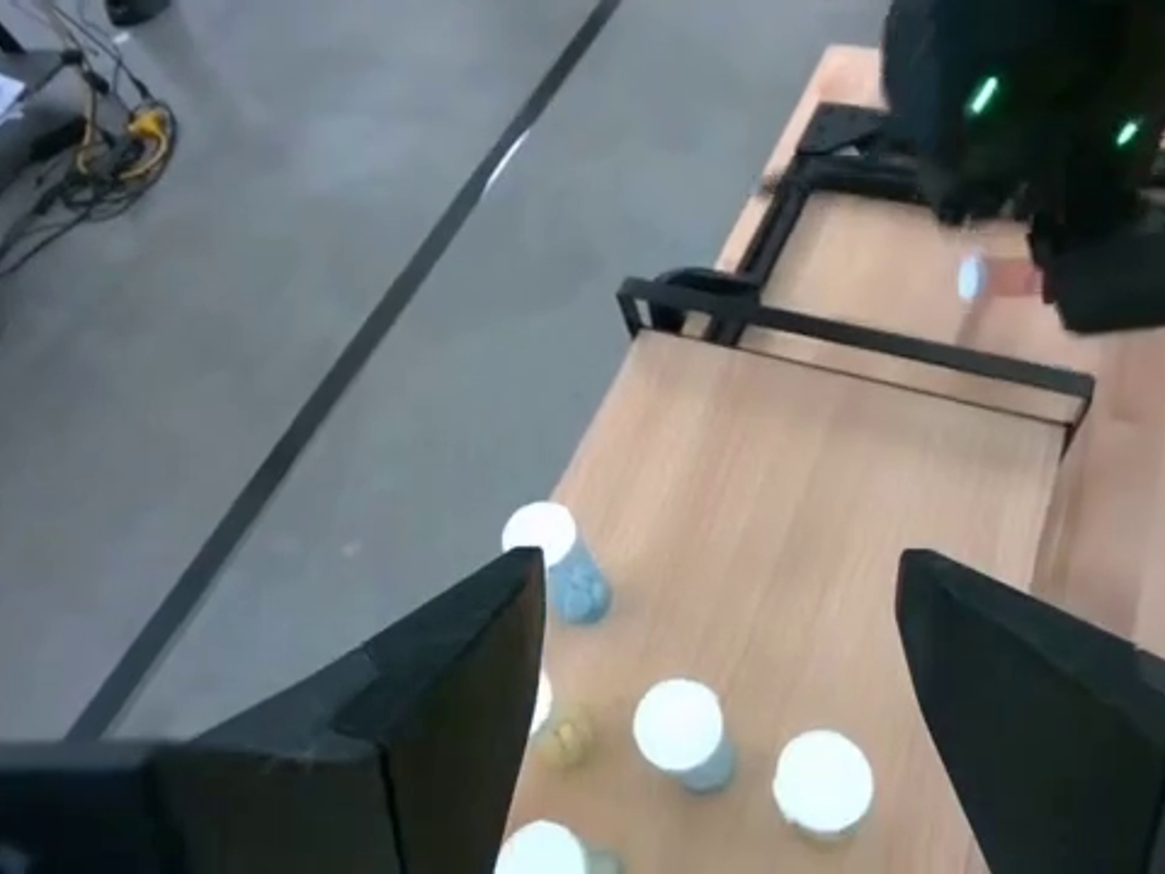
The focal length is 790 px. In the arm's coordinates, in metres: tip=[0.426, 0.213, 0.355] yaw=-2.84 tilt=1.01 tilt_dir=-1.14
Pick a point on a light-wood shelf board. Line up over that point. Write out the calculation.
Light-wood shelf board: pixel (840, 523)
Going straight down, the gripper lands at: (787, 804)
Offset right in the image: about 0.030 m
Offset up in the image: about 0.116 m
Image right, in the arm's axes = (cos(yaw), sin(yaw)) = (cos(-2.84), sin(-2.84)) = (-0.955, -0.297)
Image up, in the arm's axes = (-sin(yaw), cos(yaw)) = (0.297, -0.955)
Move = offset right * image right + offset up * image up = 0.030 * (-0.955, -0.297) + 0.116 * (0.297, -0.955) = (0.006, -0.120) m
New position = tip + move = (0.426, 0.213) + (0.006, -0.120) = (0.432, 0.093) m
Length of the move = sqrt(0.006^2 + (-0.120)^2) = 0.120 m
Lined up before moving (within 0.02 m)? 0.120 >= 0.02, so no
